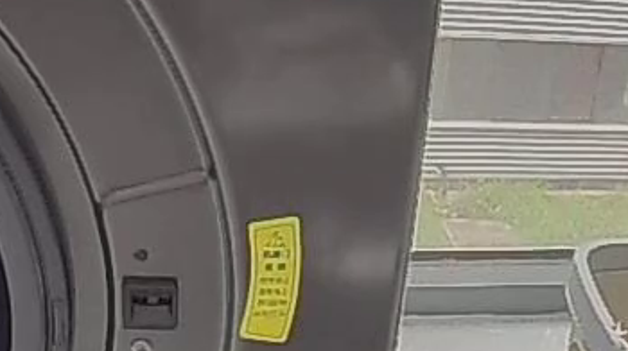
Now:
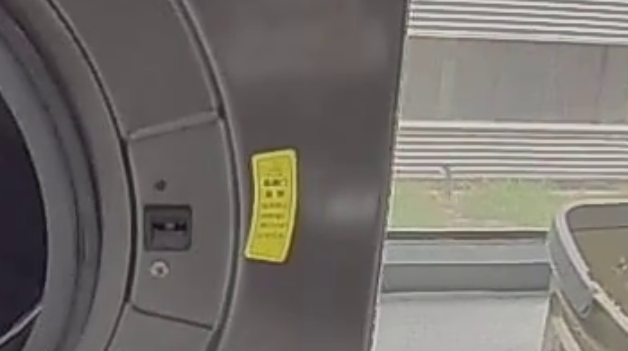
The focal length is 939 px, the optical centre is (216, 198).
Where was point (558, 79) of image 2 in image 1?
[567, 95]
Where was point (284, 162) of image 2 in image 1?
[286, 231]
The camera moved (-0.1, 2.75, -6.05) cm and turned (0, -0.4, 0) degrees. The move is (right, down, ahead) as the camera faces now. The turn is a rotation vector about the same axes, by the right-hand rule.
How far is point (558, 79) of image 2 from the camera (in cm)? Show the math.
In image 1: (567, 95)
Lens distortion: too large to triangulate
Depth by eye: about 126.8 cm
